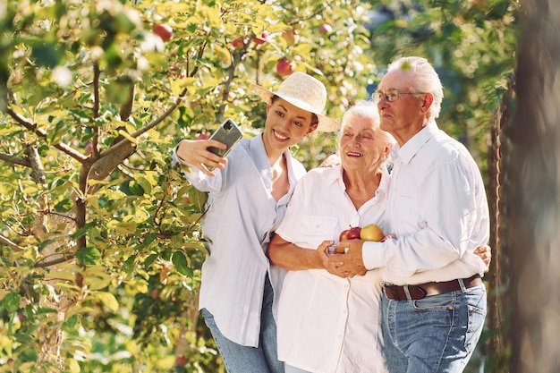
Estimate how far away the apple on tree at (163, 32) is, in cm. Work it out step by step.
Opposite edges: (152, 31), (172, 31)
Physical span ≈ 7.0 cm
Span in pixels = 172 - 152 = 20 px
Focal length ≈ 880 px
Depth = focal length · physical span / span in pixels = 880 · 7.0 / 20 = 308.0 cm
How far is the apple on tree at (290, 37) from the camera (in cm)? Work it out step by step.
Opposite edges: (284, 30), (294, 43)
Physical span ≈ 9.5 cm
Span in pixels = √((294 - 284)² + (43 - 30)²) = 16 px
Depth = focal length · physical span / span in pixels = 880 · 9.5 / 16 = 522.5 cm
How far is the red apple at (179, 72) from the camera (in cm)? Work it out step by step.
Opposite edges: (169, 71), (186, 71)
Physical span ≈ 8.0 cm
Span in pixels = 186 - 169 = 17 px
Depth = focal length · physical span / span in pixels = 880 · 8.0 / 17 = 414.1 cm
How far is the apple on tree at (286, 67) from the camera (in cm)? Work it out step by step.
Opposite edges: (283, 57), (283, 77)
Physical span ≈ 10.5 cm
Span in pixels = 77 - 57 = 20 px
Depth = focal length · physical span / span in pixels = 880 · 10.5 / 20 = 462.0 cm
